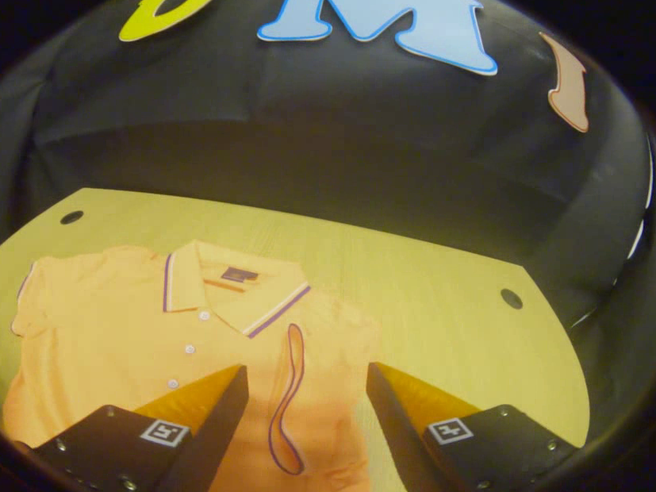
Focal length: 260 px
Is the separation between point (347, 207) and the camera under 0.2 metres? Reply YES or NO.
NO.
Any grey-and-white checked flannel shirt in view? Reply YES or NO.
NO.
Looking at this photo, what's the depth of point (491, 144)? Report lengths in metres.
0.330
